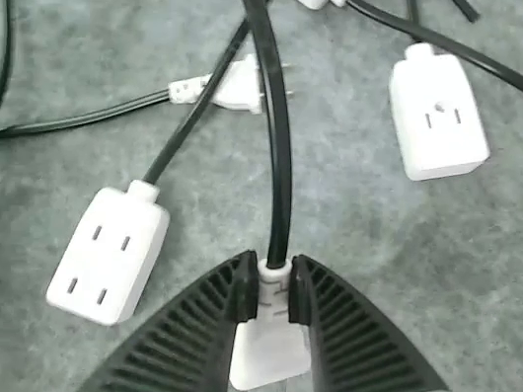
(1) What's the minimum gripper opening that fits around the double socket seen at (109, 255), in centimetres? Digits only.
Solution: 3
